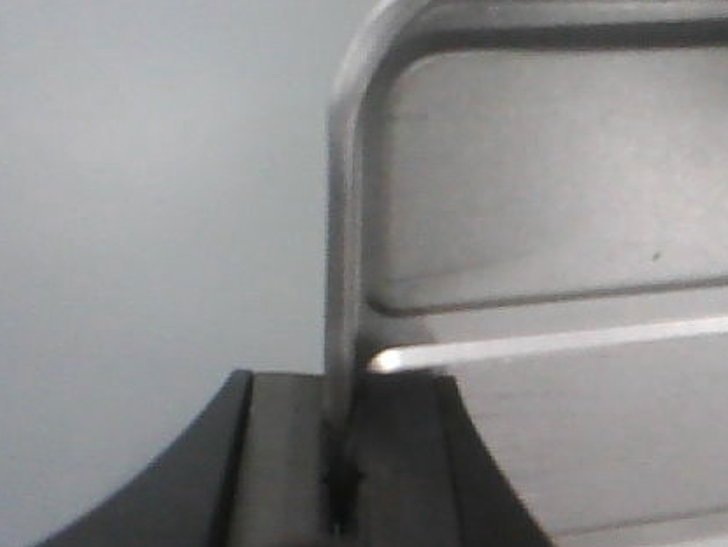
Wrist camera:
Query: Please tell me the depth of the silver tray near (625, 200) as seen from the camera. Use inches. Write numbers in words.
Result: Six inches.
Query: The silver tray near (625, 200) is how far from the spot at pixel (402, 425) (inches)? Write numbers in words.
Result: Three inches.
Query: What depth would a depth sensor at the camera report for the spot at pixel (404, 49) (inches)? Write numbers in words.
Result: Five inches.
